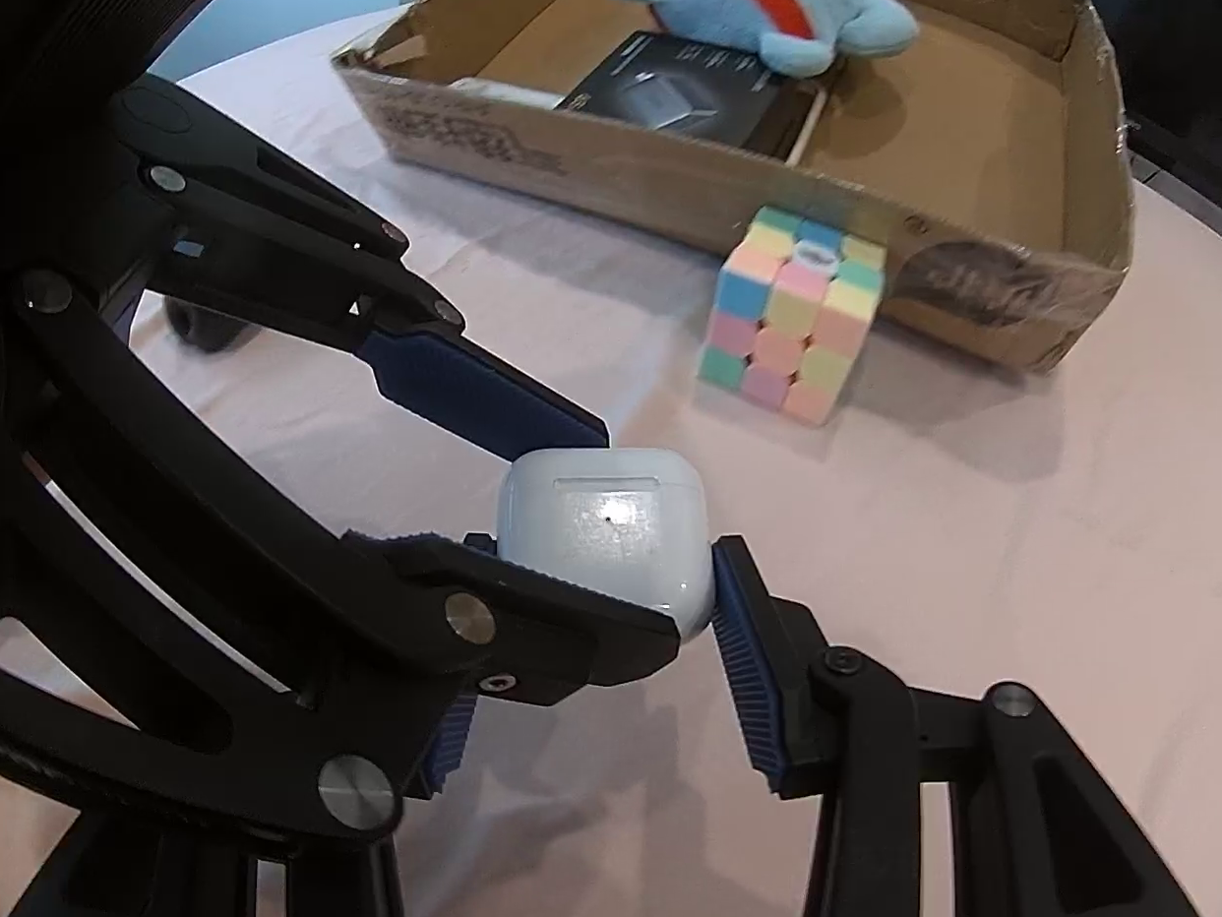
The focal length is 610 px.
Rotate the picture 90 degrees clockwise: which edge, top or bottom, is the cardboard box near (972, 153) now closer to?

bottom

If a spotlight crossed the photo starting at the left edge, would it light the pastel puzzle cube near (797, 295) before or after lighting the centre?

after

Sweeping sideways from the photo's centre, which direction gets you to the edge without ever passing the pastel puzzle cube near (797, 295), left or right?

left

